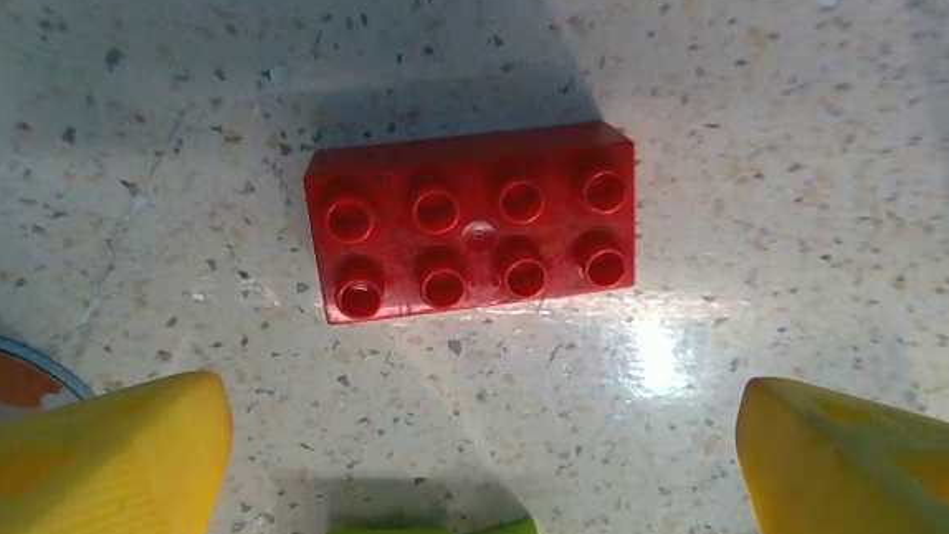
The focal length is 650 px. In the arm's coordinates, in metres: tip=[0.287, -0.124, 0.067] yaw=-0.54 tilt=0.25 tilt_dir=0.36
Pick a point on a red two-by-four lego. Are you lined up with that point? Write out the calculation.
Red two-by-four lego: pixel (470, 222)
Spot straight below the gripper: (455, 303)
Gap right in the picture ≈ 0.004 m
Gap up in the picture ≈ 0.015 m
Picture right, in the arm's axes = (cos(yaw), sin(yaw)) = (cos(-0.54), sin(-0.54)) = (0.858, -0.514)
Picture up, in the arm's axes = (-sin(yaw), cos(yaw)) = (0.514, 0.858)
Move = gap right × picture right + gap up × picture up = 0.004 × (0.858, -0.514) + 0.015 × (0.514, 0.858) = (0.011, 0.011) m
New position = tip + move = (0.287, -0.124) + (0.011, 0.011) = (0.298, -0.113) m
Length of the move = √(0.011² + 0.011²) = 0.016 m
Lined up (within 0.02 m)? 0.016 < 0.02, so yes
